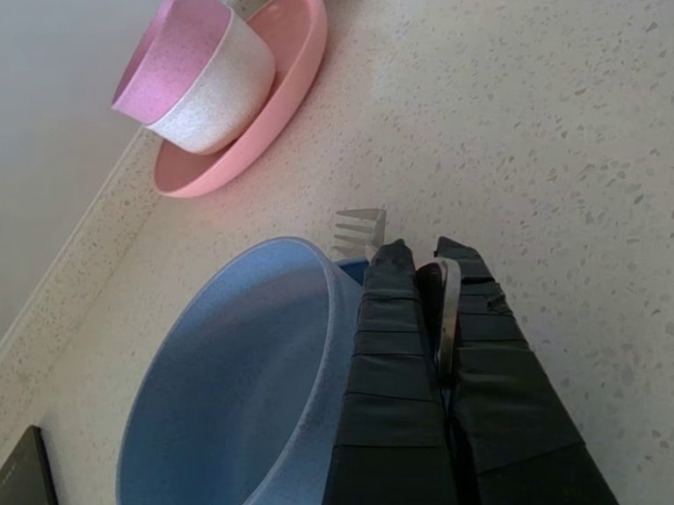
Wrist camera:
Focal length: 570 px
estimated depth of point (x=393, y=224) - 11.0 inches.
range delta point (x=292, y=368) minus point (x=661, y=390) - 3.8 inches.
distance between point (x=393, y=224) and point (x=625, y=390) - 5.5 inches.
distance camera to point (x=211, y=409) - 9.7 inches.
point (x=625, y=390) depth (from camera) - 6.5 inches.
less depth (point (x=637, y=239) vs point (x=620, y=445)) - Point (x=620, y=445).
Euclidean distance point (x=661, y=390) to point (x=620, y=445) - 0.8 inches.
